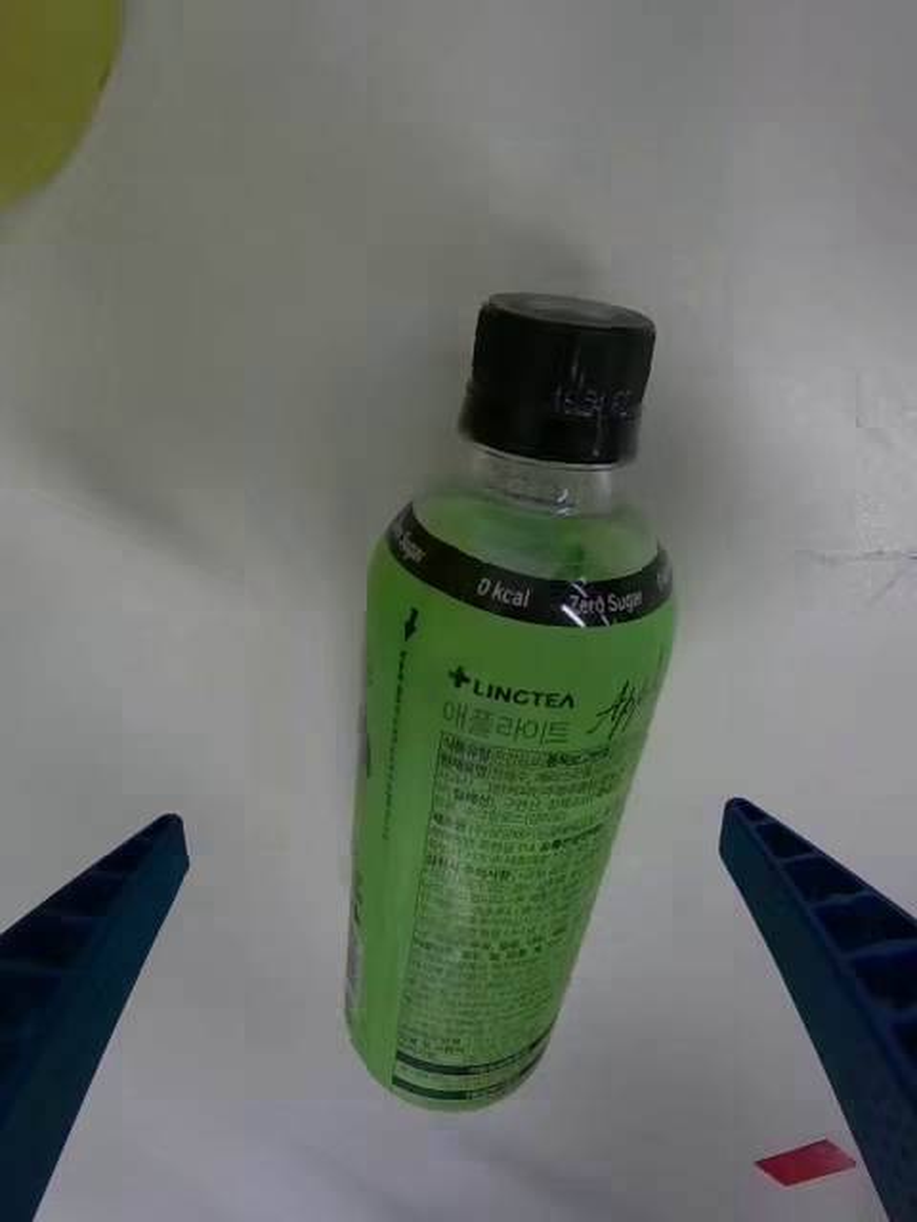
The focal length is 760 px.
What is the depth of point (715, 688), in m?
0.187
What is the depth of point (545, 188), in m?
0.142
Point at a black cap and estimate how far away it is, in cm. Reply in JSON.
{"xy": [562, 377], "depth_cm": 11.4}
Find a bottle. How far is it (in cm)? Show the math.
Location: (509, 802)
Edge pixels: (365, 694), (655, 711)
Size in the image = √((655 − 365)² + (711 − 694)²) = 290 px
Actual size ≈ 5.5 cm
Depth = focal length × actual size ÷ size in the image = 760 × 5.5 ÷ 290 = 14.4 cm
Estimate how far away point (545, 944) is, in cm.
16.6
